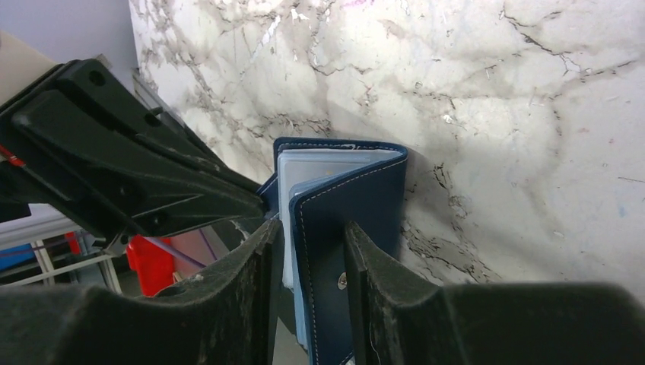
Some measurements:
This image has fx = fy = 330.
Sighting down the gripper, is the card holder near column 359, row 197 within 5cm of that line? Yep
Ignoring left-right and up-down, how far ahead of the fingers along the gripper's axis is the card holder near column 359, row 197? 1cm
